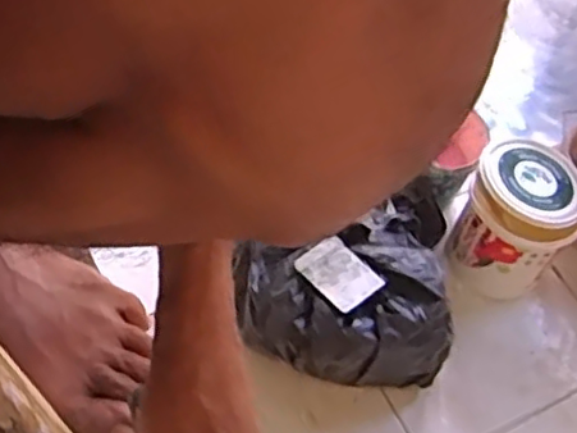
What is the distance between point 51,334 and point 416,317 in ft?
2.355

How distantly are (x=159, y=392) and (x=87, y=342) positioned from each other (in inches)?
5.01

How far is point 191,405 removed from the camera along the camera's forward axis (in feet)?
1.184

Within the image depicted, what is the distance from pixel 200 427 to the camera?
0.359 m

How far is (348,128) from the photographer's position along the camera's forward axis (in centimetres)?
15.0

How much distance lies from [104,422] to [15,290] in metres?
0.094

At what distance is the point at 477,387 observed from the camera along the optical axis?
1291 mm

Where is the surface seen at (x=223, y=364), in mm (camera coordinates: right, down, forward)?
(-31, 70, 371)

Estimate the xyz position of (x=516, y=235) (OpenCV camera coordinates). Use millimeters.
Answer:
(352, 31, 1252)

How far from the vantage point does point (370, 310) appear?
3.655ft

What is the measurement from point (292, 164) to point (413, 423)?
1.162m

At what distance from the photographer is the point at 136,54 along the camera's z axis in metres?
0.162

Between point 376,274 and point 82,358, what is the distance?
703 millimetres

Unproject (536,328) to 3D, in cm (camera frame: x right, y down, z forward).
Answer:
(42.0, 19.2, 136.9)

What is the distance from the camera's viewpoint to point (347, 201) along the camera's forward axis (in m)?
0.173

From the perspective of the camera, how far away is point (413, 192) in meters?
1.353

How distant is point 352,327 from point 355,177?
37.37 inches

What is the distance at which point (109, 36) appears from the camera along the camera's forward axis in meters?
0.167
